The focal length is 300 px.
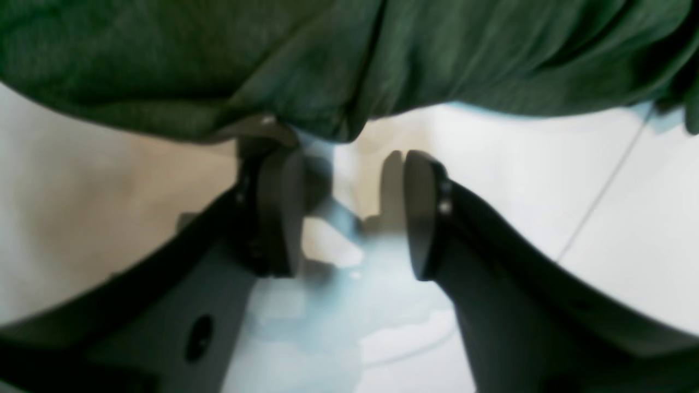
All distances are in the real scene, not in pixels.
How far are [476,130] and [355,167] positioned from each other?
5.1 cm

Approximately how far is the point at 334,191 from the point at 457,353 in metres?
0.098

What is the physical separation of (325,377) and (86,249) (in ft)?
0.375

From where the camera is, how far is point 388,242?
12.7cm

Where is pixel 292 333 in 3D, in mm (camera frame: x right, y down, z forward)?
(-26, 60, 132)

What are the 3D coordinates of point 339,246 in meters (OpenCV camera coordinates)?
(-0.004, 0.021, 0.126)

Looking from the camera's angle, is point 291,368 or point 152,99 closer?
point 152,99

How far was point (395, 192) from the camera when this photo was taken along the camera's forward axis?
12.2 centimetres

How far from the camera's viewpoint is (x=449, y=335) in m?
0.139

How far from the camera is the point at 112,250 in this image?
4.64 inches

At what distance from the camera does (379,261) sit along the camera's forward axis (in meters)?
0.128

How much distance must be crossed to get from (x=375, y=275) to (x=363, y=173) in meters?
0.045

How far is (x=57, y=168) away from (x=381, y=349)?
15.0 cm

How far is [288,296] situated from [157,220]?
6.1 centimetres

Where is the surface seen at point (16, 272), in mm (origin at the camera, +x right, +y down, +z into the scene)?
(-133, 30, 116)

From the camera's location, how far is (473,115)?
119 mm

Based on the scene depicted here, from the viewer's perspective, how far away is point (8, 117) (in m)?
0.105

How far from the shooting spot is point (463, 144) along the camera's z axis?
0.121 m

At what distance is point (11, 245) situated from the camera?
114 millimetres
